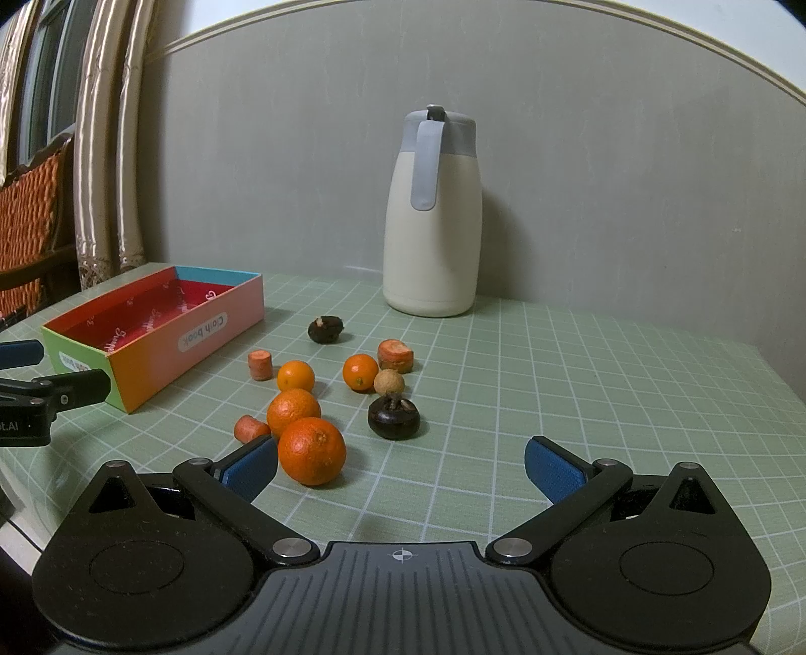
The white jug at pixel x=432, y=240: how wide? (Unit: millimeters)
120 mm wide.
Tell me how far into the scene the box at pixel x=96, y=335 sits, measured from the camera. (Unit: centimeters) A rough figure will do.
Maybe 35 cm.
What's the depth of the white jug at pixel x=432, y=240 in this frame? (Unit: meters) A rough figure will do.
0.44 m, roughly.
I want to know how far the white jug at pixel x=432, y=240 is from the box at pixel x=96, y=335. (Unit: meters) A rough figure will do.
It's about 0.43 m.
